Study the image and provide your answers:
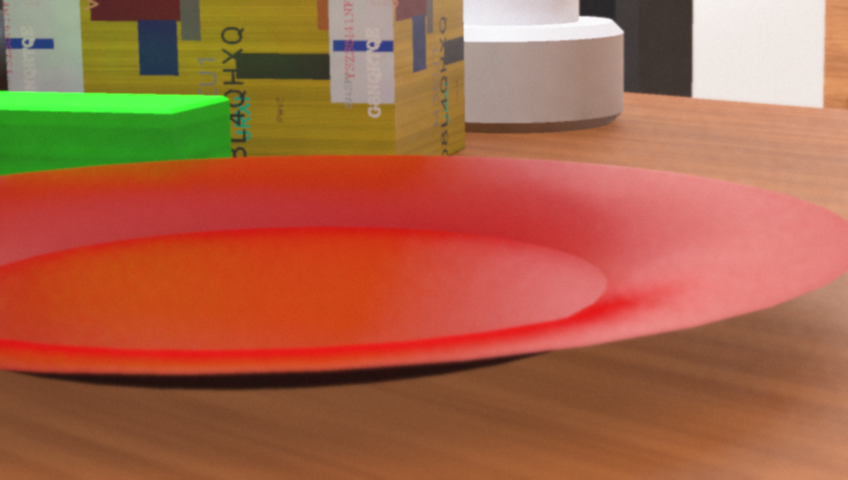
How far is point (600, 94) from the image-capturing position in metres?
0.63

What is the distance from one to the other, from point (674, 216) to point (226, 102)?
0.515 ft

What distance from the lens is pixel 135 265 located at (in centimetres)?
38.6

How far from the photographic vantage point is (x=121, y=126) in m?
0.48

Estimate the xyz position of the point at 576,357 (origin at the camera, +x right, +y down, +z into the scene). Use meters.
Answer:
(0.026, 0.020, 0.319)

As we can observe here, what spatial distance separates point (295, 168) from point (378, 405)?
0.582 ft

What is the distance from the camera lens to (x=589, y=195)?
0.42 m

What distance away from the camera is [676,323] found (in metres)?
0.28

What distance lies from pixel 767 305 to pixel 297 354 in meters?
0.07

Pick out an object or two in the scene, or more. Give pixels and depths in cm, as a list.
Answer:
- plate (377, 265): 38.2 cm

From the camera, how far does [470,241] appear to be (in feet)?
1.33

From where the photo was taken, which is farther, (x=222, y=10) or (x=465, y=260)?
(x=222, y=10)

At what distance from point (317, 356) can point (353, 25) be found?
0.26 metres

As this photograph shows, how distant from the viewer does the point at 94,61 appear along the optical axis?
544mm

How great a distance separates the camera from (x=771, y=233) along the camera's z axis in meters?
0.36

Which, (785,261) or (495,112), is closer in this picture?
(785,261)

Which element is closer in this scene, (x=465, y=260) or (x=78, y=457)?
(x=78, y=457)

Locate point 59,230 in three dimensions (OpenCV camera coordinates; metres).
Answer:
(-0.081, -0.002, 0.414)
